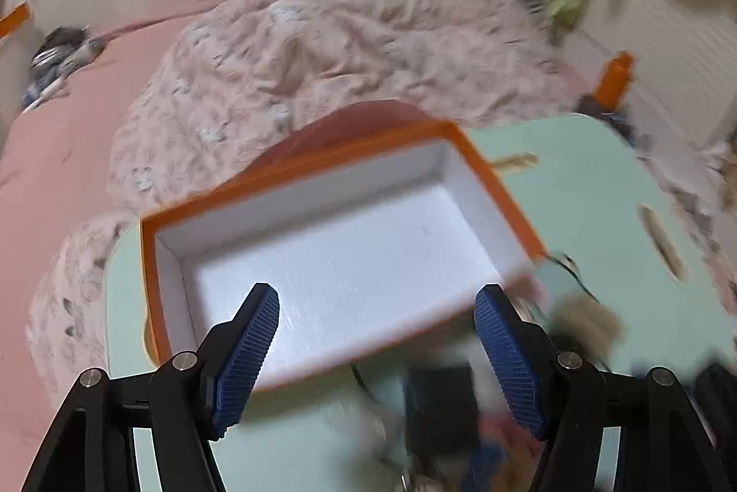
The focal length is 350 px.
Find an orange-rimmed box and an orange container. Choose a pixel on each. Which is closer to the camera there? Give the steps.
Orange-rimmed box: pixel (377, 238), depth ~ 27.1 cm
Orange container: pixel (618, 74), depth ~ 60.8 cm
Compare the depths: 27.1 < 60.8
Closer: orange-rimmed box
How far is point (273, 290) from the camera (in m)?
0.109
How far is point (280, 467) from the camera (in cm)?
17.4
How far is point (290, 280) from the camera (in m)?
0.249
